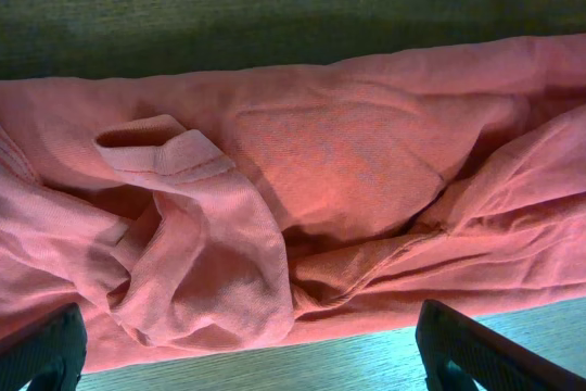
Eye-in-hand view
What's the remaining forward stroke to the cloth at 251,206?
5.1 centimeters
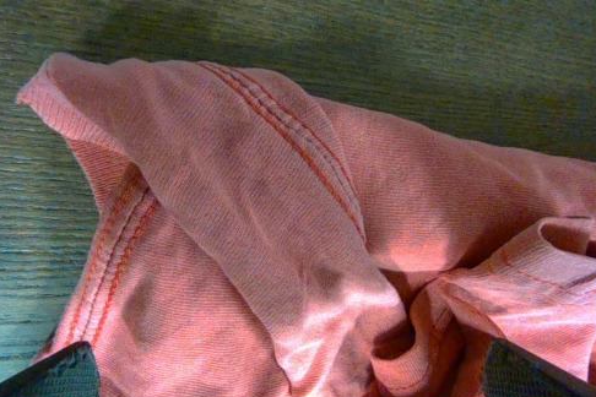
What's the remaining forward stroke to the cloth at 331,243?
1.0 centimeters
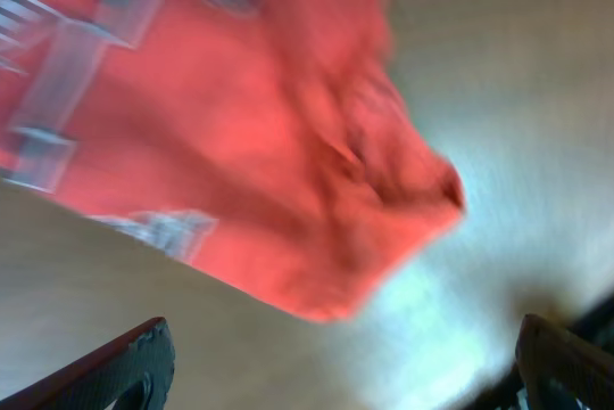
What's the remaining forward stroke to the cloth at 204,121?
11.9 centimeters
